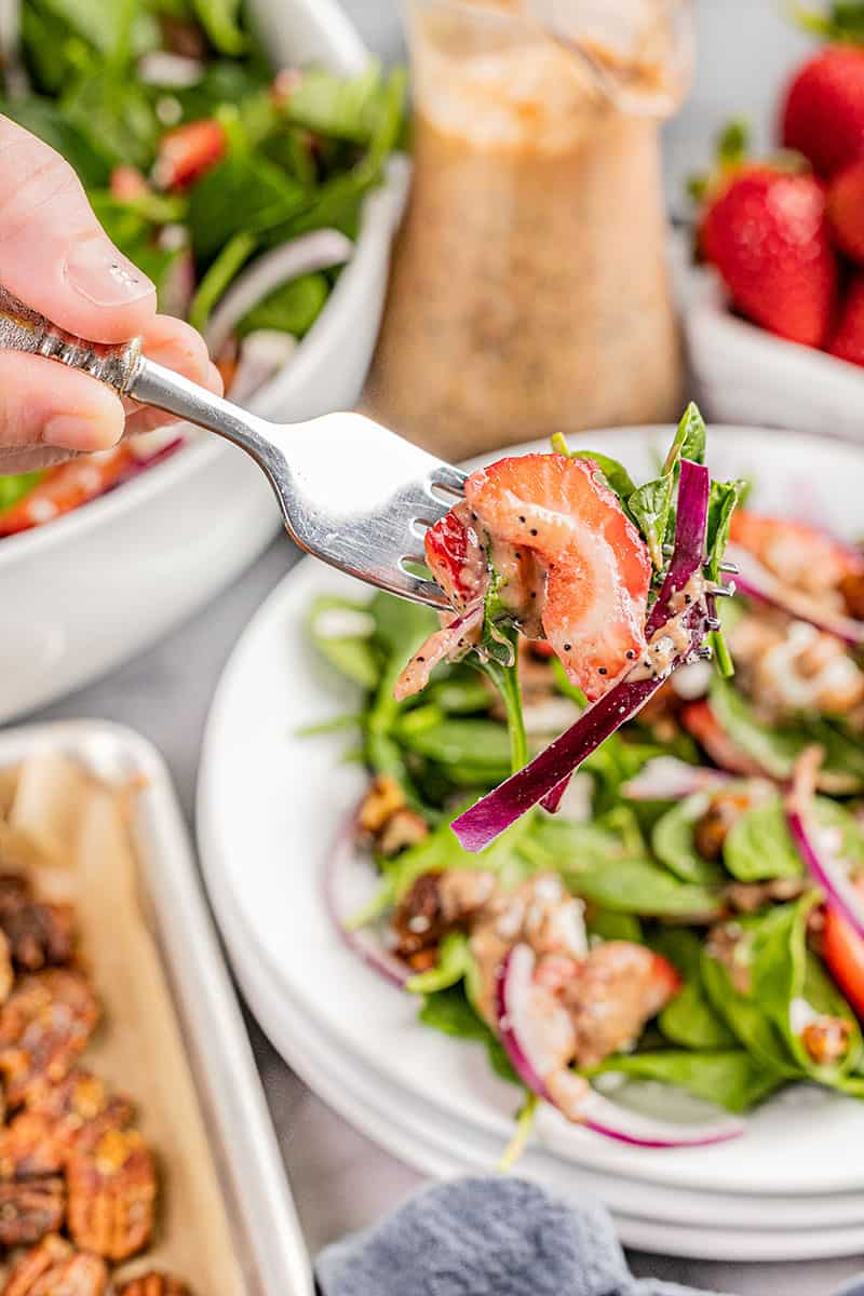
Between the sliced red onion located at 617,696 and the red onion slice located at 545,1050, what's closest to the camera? sliced red onion
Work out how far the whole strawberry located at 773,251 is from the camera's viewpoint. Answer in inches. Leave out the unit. 20
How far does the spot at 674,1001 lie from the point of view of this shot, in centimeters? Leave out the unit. 43
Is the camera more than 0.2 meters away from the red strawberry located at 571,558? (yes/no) yes
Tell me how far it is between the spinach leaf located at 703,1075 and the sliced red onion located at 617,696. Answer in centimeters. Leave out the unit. 11
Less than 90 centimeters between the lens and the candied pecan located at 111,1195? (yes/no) yes
